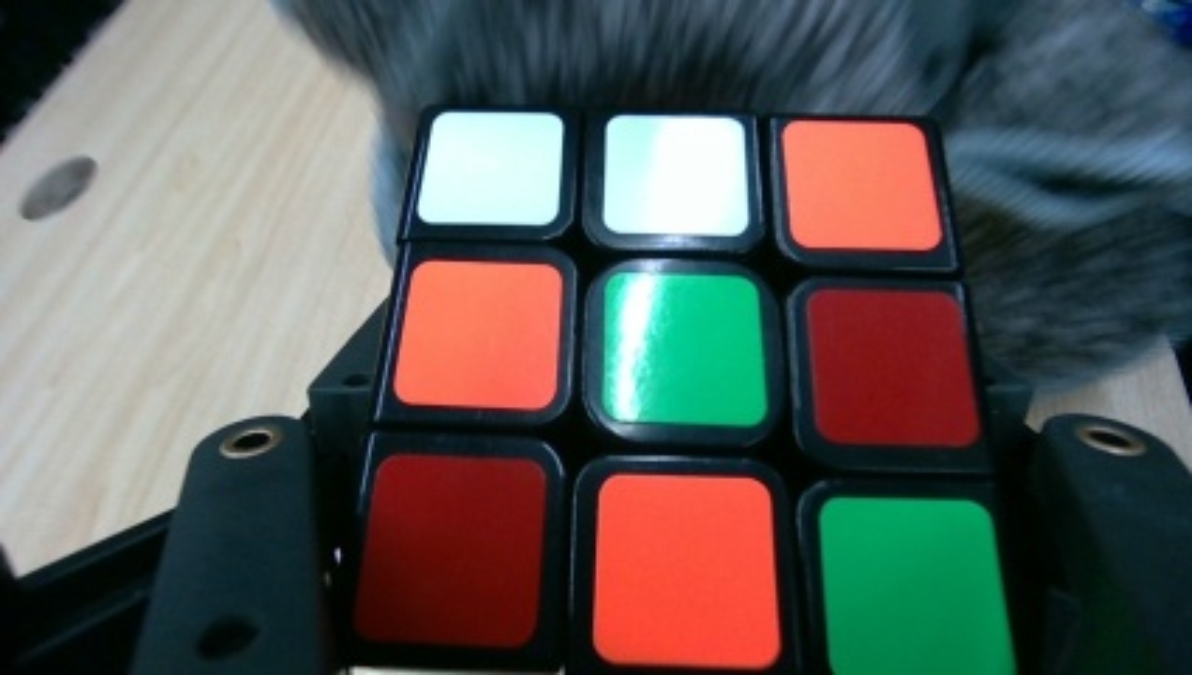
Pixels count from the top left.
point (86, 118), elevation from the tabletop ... 0 millimetres
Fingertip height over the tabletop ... 79 millimetres
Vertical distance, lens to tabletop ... 179 millimetres
